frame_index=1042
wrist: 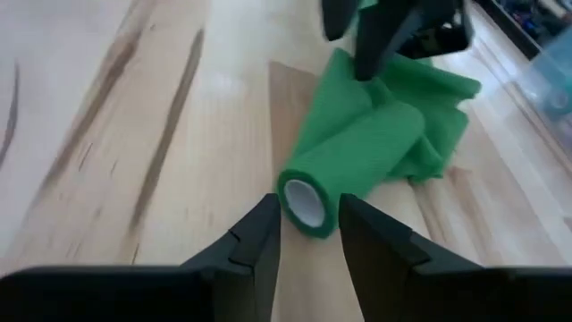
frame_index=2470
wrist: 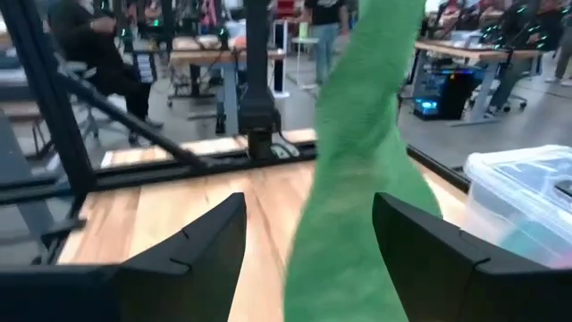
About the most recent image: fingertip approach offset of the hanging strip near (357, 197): 0.024 metres.
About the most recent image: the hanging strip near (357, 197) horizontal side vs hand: Right.
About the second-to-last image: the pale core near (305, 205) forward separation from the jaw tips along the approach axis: 0.015 metres.
